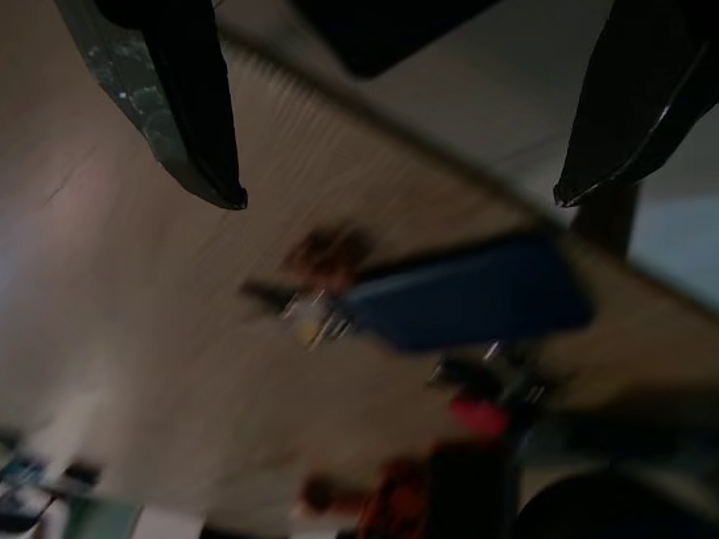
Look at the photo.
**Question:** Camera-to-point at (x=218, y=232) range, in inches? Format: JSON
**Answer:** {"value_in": 9.2}

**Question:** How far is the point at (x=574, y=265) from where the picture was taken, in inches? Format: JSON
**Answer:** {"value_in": 8.4}

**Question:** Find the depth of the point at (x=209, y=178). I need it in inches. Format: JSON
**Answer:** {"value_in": 3.4}

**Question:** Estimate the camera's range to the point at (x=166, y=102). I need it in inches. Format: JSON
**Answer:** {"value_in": 2.8}

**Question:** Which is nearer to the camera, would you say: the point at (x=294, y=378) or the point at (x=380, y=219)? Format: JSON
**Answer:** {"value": "point at (x=380, y=219)"}

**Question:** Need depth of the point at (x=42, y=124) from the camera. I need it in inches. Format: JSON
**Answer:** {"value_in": 7.6}

